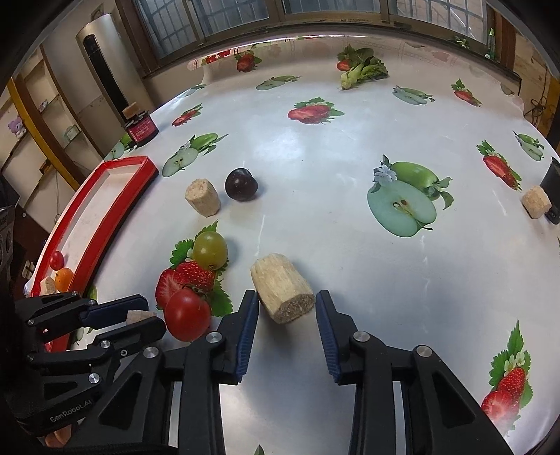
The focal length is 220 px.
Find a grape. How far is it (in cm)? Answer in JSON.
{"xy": [210, 247], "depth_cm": 14.0}
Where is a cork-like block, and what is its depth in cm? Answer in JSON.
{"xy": [201, 195], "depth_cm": 16.2}
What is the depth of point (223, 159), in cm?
22.7
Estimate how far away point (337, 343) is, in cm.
7.8
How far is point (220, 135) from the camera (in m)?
0.261
